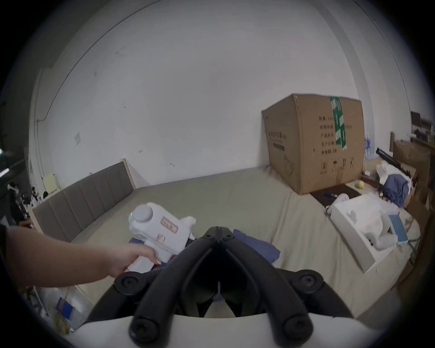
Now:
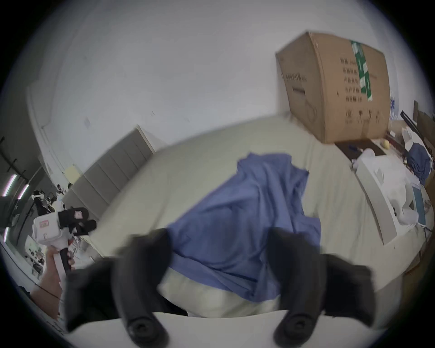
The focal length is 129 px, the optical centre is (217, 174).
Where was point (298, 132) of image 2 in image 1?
[276, 185]
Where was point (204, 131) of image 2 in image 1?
[186, 177]
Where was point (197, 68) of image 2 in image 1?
[189, 116]
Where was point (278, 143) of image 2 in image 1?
[256, 196]
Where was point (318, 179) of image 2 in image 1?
[292, 228]
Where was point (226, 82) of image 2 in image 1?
[214, 134]
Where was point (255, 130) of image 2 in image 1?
[235, 182]
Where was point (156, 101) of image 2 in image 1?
[146, 139]
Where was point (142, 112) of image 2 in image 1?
[131, 147]
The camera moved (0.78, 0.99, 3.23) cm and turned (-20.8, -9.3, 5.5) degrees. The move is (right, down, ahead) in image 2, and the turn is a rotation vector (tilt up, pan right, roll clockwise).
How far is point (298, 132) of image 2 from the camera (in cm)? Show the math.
Same point in image 1: (276, 185)
Lens distortion: too large to triangulate
Estimated depth ≈ 65.6 cm
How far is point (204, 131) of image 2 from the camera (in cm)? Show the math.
Same point in image 1: (186, 177)
Lens distortion: small
Without the rotation = (186, 177) rotated by (20.8, 9.3, -5.5) degrees = (205, 131)
Parallax in x = 205 − 204 = 1 px, too small to triangulate
Estimated depth ≈ 123.5 cm
